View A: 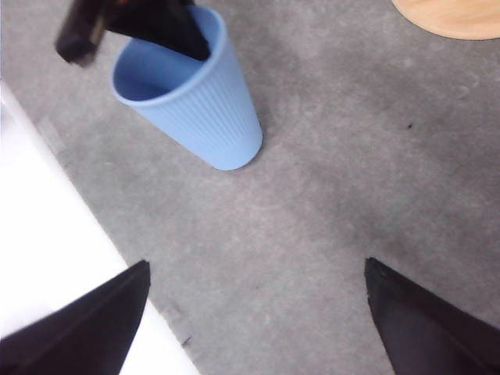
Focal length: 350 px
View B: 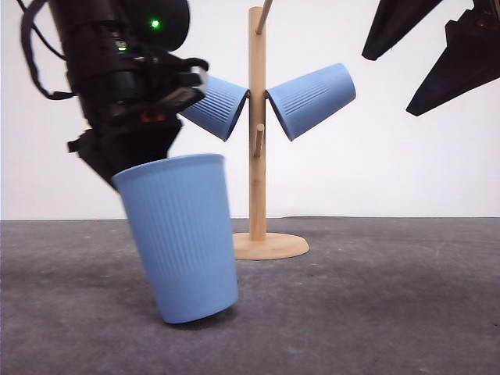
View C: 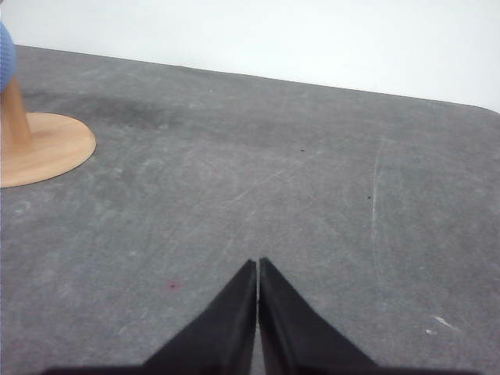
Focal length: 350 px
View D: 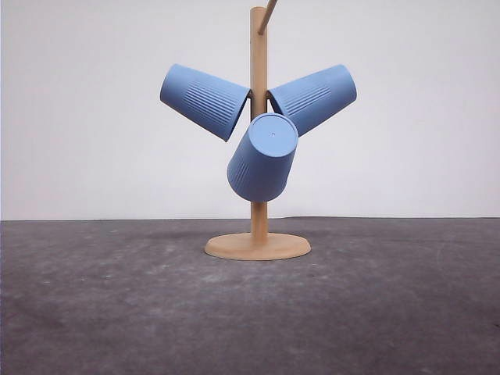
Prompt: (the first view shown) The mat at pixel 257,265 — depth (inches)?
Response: approximately 11.2 inches

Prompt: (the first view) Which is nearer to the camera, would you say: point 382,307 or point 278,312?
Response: point 382,307

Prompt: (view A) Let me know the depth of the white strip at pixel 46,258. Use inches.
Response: approximately 13.5 inches

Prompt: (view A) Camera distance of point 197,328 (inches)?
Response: approximately 11.3 inches

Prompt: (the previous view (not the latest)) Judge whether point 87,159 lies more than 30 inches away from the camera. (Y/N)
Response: N

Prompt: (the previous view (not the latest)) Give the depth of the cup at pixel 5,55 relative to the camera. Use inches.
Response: approximately 11.4 inches

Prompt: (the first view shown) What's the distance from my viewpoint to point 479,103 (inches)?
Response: approximately 10.5 inches

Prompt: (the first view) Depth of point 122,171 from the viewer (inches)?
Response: approximately 13.5 inches

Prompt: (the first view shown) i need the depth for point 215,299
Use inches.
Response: approximately 11.3 inches

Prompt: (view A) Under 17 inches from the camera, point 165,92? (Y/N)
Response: Y

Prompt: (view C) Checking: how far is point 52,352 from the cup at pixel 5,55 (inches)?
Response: approximately 9.3 inches

